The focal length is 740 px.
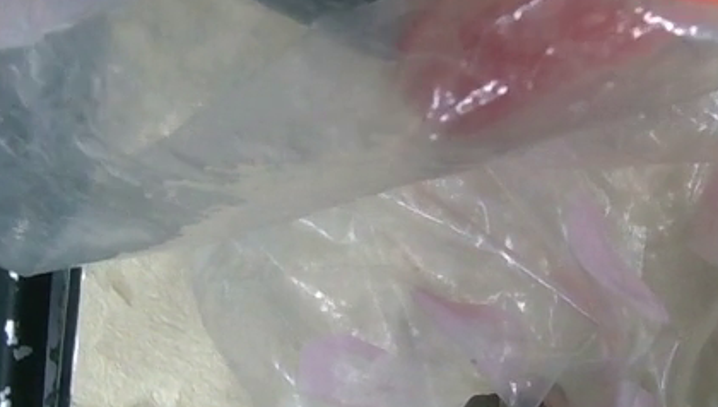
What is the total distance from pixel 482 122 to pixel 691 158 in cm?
4.7

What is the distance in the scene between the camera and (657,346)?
0.499 feet

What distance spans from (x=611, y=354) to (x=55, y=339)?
0.483ft

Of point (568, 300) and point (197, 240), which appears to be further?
point (197, 240)

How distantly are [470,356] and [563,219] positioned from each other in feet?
0.124

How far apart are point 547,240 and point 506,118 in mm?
33

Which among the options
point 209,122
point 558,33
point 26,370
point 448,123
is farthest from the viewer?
point 26,370

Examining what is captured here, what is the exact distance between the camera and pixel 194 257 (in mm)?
200

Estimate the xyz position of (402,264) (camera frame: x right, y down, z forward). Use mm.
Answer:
(11, 14, 176)

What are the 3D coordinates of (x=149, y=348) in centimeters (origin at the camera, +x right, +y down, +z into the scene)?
(-5.3, 3.8, 20.7)

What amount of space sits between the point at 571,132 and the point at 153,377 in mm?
127

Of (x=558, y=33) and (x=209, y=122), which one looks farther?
(x=209, y=122)

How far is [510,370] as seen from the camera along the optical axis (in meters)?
0.164

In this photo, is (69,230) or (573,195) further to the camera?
(69,230)

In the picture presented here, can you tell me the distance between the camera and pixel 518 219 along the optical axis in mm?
164

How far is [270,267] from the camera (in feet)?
0.626

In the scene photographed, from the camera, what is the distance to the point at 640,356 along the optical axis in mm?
153

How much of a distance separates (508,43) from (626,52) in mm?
22

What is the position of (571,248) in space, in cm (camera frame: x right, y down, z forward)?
(4.7, 1.0, 15.9)

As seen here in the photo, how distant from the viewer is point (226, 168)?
181mm

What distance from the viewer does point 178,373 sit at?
204 mm

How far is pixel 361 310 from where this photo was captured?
0.591 feet

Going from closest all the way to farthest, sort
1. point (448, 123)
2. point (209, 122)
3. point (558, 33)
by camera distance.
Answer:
point (558, 33) → point (448, 123) → point (209, 122)
